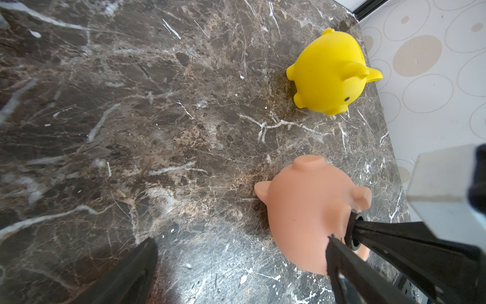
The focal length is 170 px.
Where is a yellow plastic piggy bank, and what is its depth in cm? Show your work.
Position in the image: (329, 72)
Edges: (304, 49), (352, 102)
Size in the image = √((352 − 304)² + (102 − 49)²) = 72 px
True size ≈ 10.9 cm
Depth = focal length × true size / size in the image = 170 × 10.9 / 72 = 25.7 cm
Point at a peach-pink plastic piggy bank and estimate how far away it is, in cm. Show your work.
Position in the image: (311, 195)
Edges: (278, 247), (333, 166)
Size in the image = √((333 − 278)² + (247 − 166)²) = 98 px
True size ≈ 10.2 cm
Depth = focal length × true size / size in the image = 170 × 10.2 / 98 = 17.7 cm
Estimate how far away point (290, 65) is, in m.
0.323
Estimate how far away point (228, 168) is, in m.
0.217
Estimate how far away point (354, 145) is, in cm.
40.8
